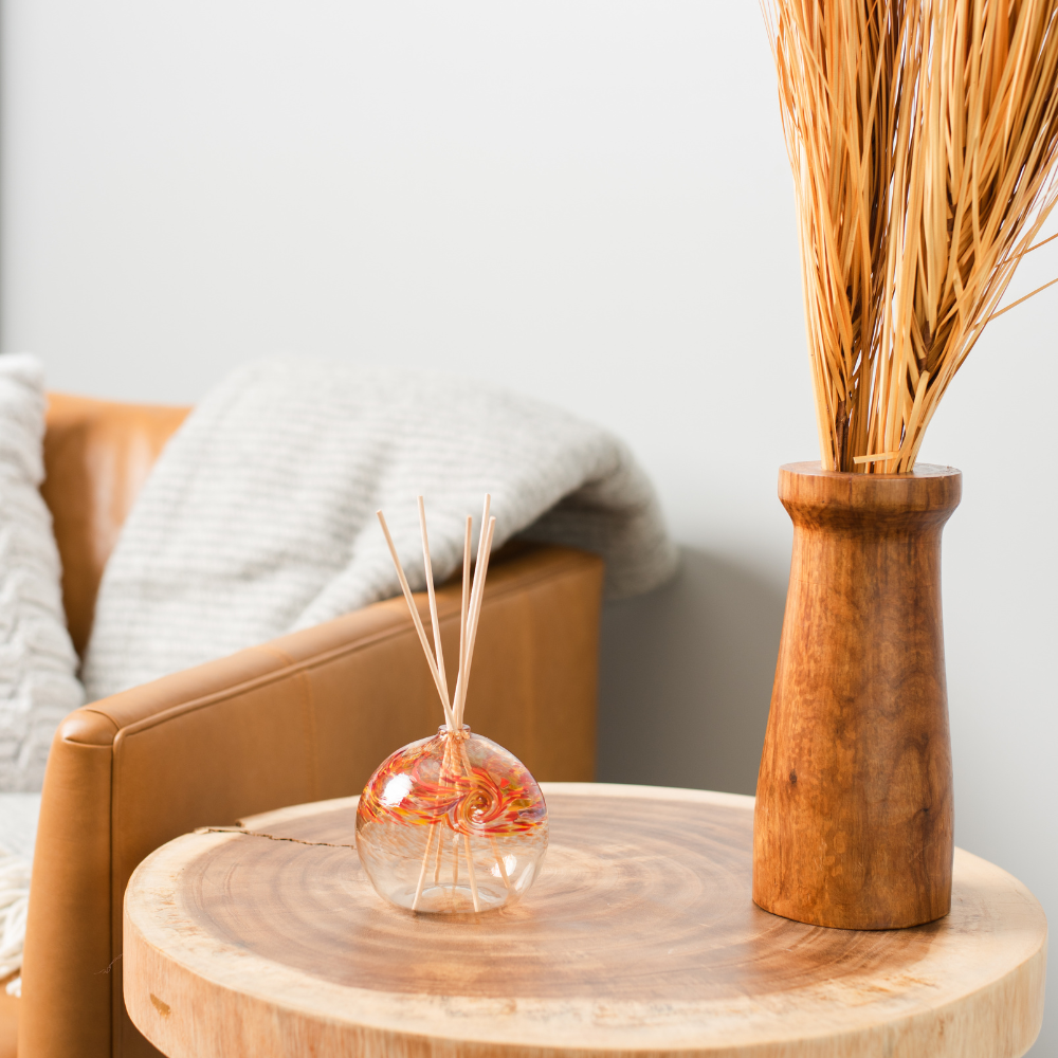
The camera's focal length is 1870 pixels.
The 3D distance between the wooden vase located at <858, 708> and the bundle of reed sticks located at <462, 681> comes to 24.5 centimetres.
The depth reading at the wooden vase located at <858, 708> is 108.4 centimetres.
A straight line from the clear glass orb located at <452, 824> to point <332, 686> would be 31.3 centimetres long.
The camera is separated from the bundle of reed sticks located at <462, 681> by 116.0 centimetres.
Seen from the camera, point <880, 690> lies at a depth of 108.4 centimetres.
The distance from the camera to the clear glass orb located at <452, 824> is 112.6 centimetres.
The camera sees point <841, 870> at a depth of 109.2 centimetres.
